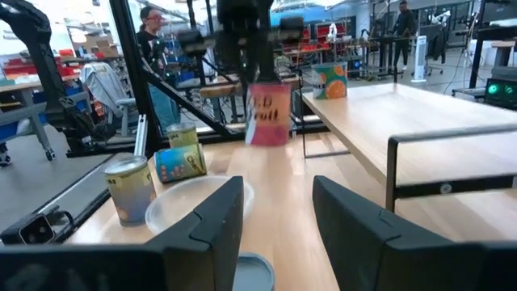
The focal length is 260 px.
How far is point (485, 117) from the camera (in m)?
0.29
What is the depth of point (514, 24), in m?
2.54
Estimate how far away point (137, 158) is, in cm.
44.4
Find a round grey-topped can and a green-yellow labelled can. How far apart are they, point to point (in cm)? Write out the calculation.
Round grey-topped can: pixel (246, 276), depth ≈ 23.6 cm
Green-yellow labelled can: pixel (182, 133), depth ≈ 58.6 cm
Gap across the image ≈ 21.4 cm
Depth gap = 58.6 − 23.6 = 35.0 cm
Distance = √(gap across the image² + depth gap²) = √(21.4² + 35.0²) = 41.0 cm
